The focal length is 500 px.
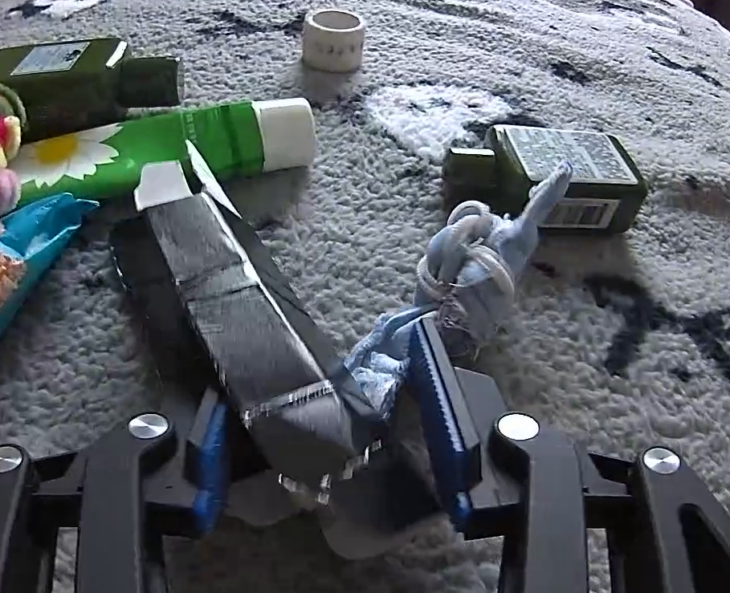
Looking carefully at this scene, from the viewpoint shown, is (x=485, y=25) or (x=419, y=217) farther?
(x=485, y=25)

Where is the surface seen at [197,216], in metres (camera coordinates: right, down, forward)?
(-0.042, -0.019, 0.118)

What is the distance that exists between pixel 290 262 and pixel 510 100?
6.73 inches

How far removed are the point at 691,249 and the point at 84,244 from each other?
0.821 feet

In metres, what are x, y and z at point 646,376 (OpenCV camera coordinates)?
(0.092, 0.030, 0.143)

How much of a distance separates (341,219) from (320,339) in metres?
0.075

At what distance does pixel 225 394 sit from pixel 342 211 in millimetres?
97

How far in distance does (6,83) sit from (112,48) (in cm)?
5.2

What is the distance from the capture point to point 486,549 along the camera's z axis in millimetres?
105

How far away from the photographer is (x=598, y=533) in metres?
0.109

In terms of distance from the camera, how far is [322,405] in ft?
0.295

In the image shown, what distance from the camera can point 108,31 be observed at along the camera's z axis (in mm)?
249

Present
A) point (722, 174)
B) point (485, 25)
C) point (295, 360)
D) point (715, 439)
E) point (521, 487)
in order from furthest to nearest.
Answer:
point (485, 25) > point (722, 174) > point (715, 439) > point (295, 360) > point (521, 487)

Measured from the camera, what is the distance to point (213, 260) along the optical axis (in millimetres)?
109

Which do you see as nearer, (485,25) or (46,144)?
(46,144)

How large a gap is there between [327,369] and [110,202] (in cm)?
11.6

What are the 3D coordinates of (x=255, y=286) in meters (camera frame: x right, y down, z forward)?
(-0.024, -0.002, 0.106)

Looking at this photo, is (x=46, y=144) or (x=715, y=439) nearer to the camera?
(x=715, y=439)

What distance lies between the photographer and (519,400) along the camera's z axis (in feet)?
0.437

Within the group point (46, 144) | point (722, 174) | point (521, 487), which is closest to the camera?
point (521, 487)

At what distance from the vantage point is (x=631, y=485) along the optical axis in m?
0.074

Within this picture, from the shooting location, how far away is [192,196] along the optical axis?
0.122m

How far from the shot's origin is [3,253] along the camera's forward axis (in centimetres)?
10.9
